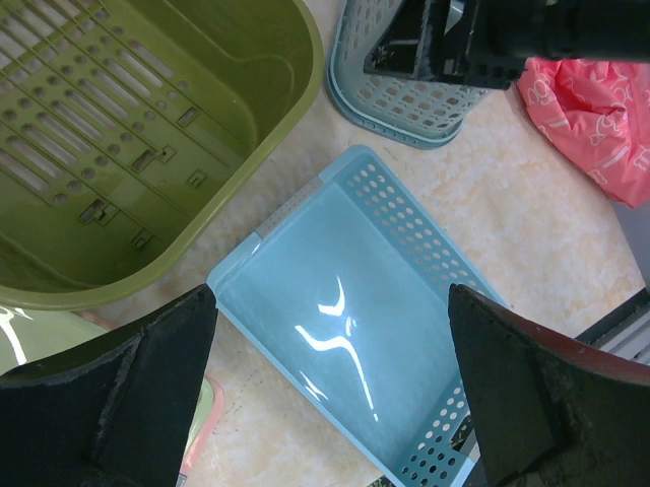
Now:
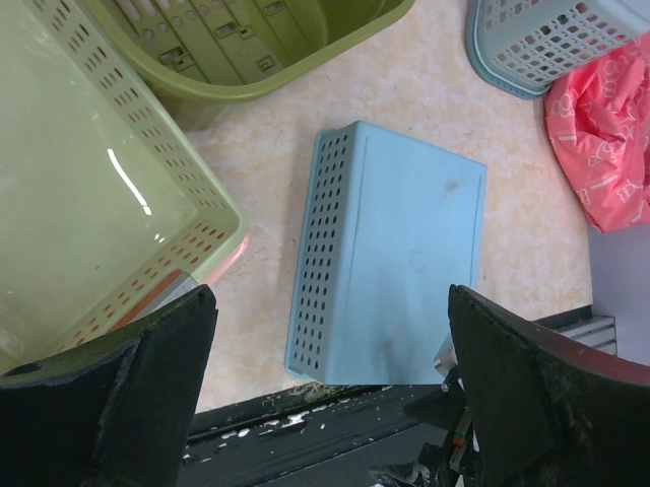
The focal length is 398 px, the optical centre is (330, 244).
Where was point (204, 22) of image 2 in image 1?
[117, 163]
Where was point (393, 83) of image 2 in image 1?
[345, 139]
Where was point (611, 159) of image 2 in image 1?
[616, 133]
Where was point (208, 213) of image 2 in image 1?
hidden
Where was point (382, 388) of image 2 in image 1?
hidden
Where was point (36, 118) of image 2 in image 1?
out of view
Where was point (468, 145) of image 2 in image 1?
[449, 171]
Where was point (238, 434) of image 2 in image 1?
out of view
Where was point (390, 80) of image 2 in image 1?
[341, 137]
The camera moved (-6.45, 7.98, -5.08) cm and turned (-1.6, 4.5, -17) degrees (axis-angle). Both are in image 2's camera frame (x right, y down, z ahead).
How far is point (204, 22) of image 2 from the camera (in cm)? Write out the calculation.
Match in image 1: (117, 163)
Lens distortion: small
Without the rotation = (117, 163) rotated by (1.6, -4.5, 17) degrees = (111, 81)
Shift in x = 111 - 204 = -93 px
Pixels from centre = 111 - 330 = -219 px
Depth = (focal length × move right - pixels from centre × move ahead) / shift = (398 × (-6.45) - (-219) × (-5.08)) / (-93) = (-2567.1 - 1112.52) / (-93) = -3679.62 / (-93) = 39.6 cm
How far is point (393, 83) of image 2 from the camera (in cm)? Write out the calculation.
Match in image 1: (345, 139)
Lens distortion: small
Without the rotation = (345, 139) rotated by (1.6, -4.5, 17) degrees = (346, 132)
Shift in y = 132 - 83 = 49 px
Pixels from centre = 132 - 244 = -112 px
Depth = (focal length × move down - pixels from centre × move ahead) / shift = (398 × 7.98 - (-112) × (-5.08)) / 49 = (3176.04 - 568.96) / 49 = 2607.08 / 49 = 53.2 cm
